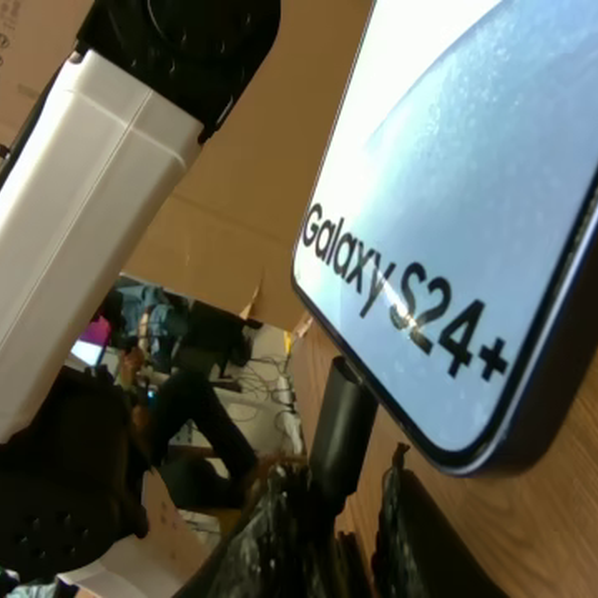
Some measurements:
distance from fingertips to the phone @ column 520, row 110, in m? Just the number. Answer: 0.068
